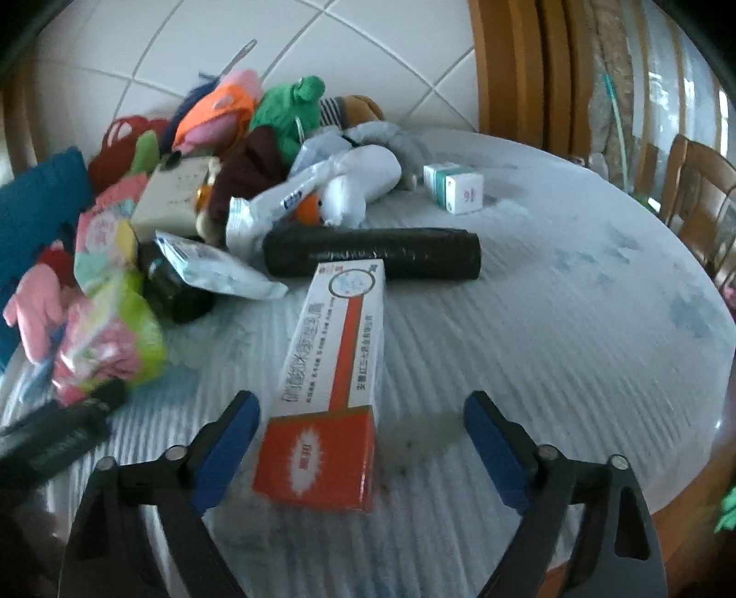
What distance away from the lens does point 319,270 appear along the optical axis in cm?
16.6

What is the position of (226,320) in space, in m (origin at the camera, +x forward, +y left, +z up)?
(0.180, 0.094, -0.004)

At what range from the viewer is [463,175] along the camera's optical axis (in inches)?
9.10

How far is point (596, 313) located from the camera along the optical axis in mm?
140

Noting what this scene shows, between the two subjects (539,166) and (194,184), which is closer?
(194,184)

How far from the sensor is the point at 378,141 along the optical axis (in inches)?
10.93

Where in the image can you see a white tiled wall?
(368, 55)

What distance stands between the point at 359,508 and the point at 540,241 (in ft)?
0.770

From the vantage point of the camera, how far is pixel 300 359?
0.121 metres

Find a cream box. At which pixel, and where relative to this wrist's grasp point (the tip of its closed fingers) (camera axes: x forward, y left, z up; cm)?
(173, 198), offset (9.4, 19.4, 15.4)

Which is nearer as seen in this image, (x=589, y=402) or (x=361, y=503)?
(x=361, y=503)

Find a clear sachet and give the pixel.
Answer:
(216, 272)

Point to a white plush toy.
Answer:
(364, 184)

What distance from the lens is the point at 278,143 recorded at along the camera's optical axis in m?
0.273

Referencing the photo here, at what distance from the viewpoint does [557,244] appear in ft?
0.648

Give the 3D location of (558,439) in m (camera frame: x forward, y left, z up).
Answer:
(0.095, -0.087, -0.056)

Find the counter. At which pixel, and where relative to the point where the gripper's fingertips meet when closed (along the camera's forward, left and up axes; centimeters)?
(575, 322), offset (0.9, -13.0, 3.1)

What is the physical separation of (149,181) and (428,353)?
0.340m

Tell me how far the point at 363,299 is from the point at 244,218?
114 mm

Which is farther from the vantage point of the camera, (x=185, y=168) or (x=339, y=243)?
(x=185, y=168)

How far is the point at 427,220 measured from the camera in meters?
0.243

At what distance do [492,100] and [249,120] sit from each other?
0.721 meters

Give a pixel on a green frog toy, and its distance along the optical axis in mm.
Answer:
[288,113], 268 mm
